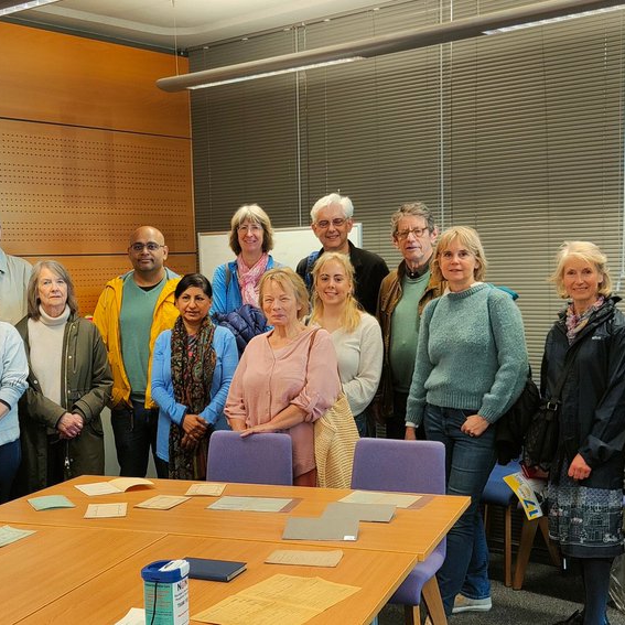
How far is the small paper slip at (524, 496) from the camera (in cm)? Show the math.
Endpoints: (515, 472), (542, 517)
True size ≈ 22.0 cm
Apparent size = √((542 - 515)² + (517 - 472)²) = 52 px
Focal length ≈ 850 px
Depth = focal length · true size / apparent size = 850 · 22.0 / 52 = 359.6 cm
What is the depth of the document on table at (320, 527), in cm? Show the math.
Endpoints: (283, 528), (359, 530)
True size ≈ 23.6 cm
Apparent size = √((359 - 283)² + (530 - 528)²) = 76 px
Depth = focal length · true size / apparent size = 850 · 23.6 / 76 = 263.9 cm
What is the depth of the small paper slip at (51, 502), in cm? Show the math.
Endpoints: (29, 505), (71, 501)
True size ≈ 15.4 cm
Apparent size = √((71 - 29)² + (505 - 501)²) = 42 px
Depth = focal length · true size / apparent size = 850 · 15.4 / 42 = 311.7 cm
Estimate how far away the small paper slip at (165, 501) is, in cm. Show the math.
Endpoints: (135, 506), (188, 498)
True size ≈ 19.6 cm
Apparent size = √((188 - 135)² + (506 - 498)²) = 54 px
Depth = focal length · true size / apparent size = 850 · 19.6 / 54 = 308.5 cm
